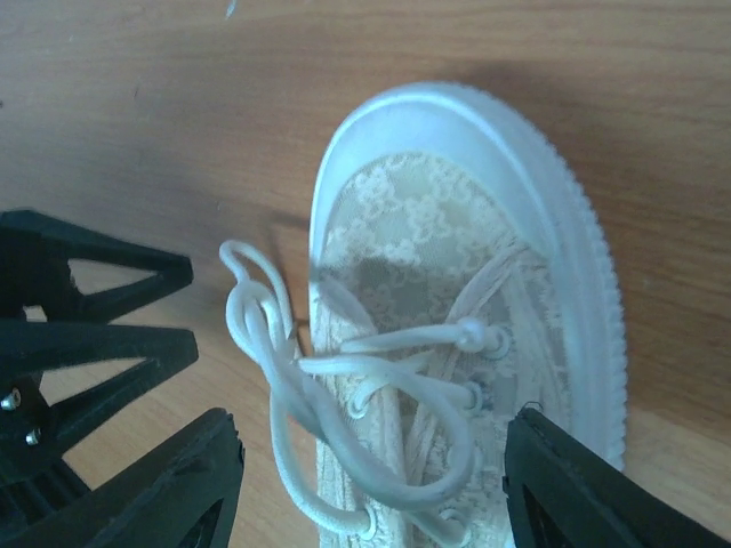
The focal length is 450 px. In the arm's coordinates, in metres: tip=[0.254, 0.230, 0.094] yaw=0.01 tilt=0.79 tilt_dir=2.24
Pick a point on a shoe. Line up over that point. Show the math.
Shoe: at (465, 307)
Where the gripper would land: (425, 414)
Gap right in the image ≈ 0.009 m
Gap up in the image ≈ 0.028 m
Image right, in the arm's axes = (cos(yaw), sin(yaw)) = (cos(0.01), sin(0.01)) = (1.000, 0.010)
Image up, in the arm's axes = (-sin(yaw), cos(yaw)) = (-0.010, 1.000)
Move = gap right · image right + gap up · image up = 0.009 · (1.000, 0.010) + 0.028 · (-0.010, 1.000) = (0.009, 0.028) m
Target = tip + move = (0.254, 0.230) + (0.009, 0.028) = (0.263, 0.258) m
Distance to move = √(0.009² + 0.028²) = 0.029 m
Lined up before the move (within 0.02 m)? 0.029 ≥ 0.02, so no
